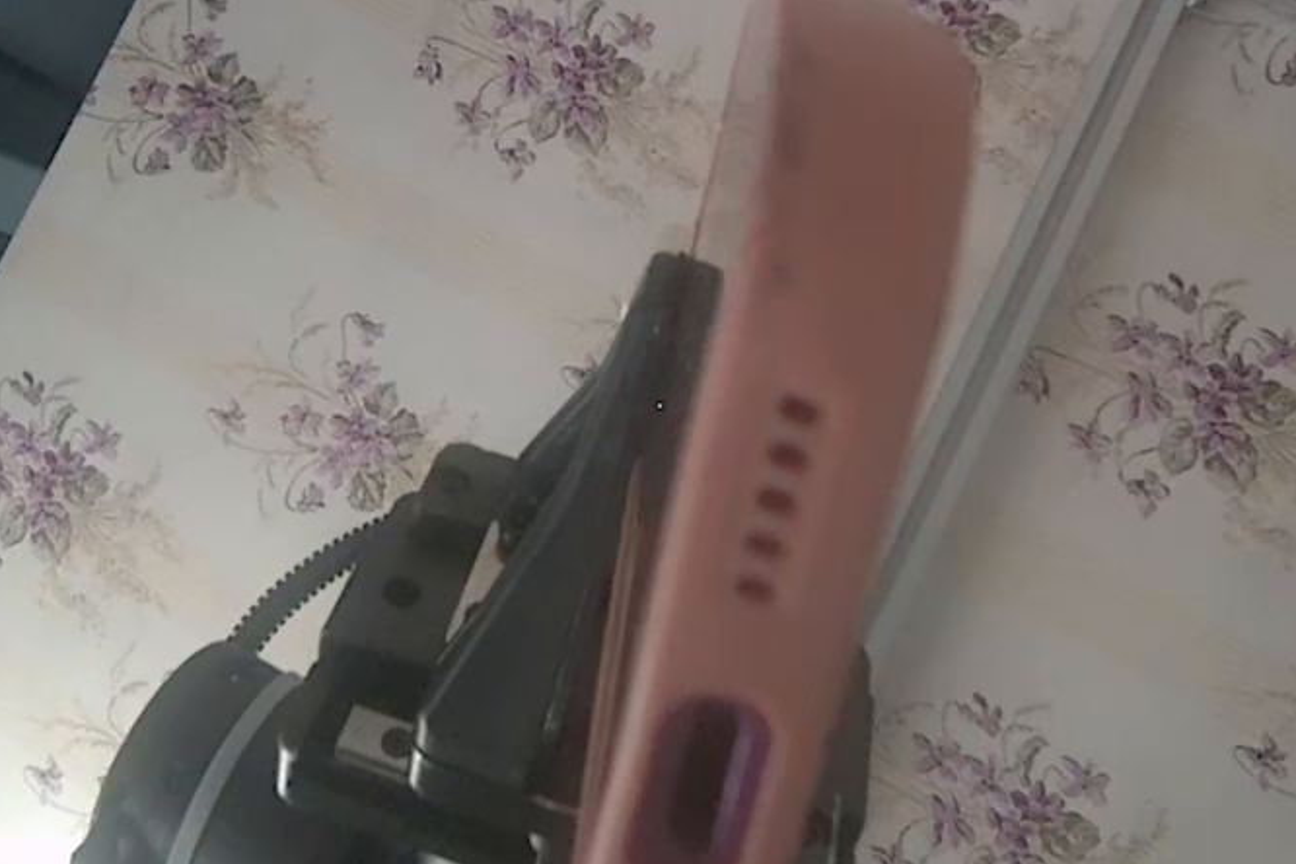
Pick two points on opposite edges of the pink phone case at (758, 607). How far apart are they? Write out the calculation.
Physical span ≈ 1.1 cm
Opposite edges: (634, 578), (857, 631)
Apparent span = √((857 - 634)² + (631 - 578)²) = 229 px
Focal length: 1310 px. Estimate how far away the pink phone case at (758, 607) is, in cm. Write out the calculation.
Distance from the camera = focal length × physical span / apparent span = 1310 × 1.1 / 229 = 6.3 cm
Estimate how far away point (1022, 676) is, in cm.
68.4
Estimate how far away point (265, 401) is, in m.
0.769
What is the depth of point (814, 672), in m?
0.066
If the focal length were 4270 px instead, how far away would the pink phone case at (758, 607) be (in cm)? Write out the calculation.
Distance from the camera = focal length × physical span / apparent span = 4270 × 1.1 / 229 = 20.5 cm
